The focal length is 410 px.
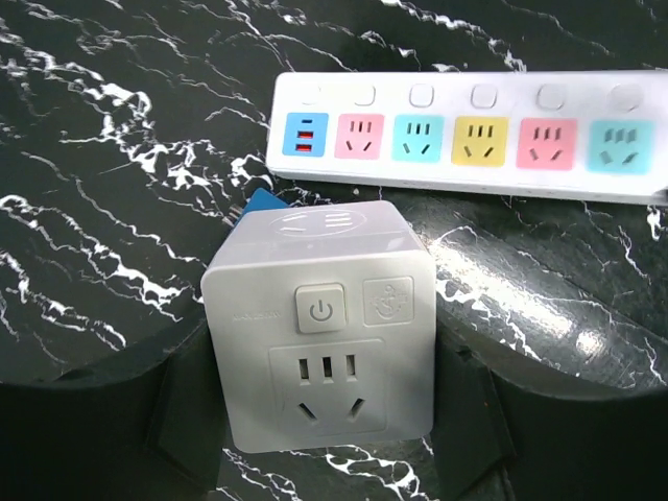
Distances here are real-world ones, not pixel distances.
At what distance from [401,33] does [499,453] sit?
1.128 feet

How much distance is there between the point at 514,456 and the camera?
72mm

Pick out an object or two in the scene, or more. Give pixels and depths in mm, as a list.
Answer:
- strip (470, 136): 298 mm

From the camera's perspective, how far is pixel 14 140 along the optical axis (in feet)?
1.22

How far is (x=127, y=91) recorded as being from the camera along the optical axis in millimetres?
362

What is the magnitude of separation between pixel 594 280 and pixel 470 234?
0.335 feet

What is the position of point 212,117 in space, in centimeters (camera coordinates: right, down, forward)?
(-10.7, -11.9, 35.3)

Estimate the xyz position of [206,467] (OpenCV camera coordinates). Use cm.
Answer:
(-3.3, 5.5, 10.3)

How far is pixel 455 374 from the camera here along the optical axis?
10.2 cm

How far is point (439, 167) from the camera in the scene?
30.1 centimetres

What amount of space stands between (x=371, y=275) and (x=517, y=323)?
10.39 inches

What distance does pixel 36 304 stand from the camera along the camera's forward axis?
36.4 cm

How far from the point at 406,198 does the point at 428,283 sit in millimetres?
240

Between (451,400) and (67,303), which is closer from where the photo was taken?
(451,400)

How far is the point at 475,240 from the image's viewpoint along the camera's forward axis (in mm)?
326

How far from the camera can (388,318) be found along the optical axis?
10.3cm

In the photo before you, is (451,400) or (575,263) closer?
(451,400)

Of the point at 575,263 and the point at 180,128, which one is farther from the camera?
the point at 180,128
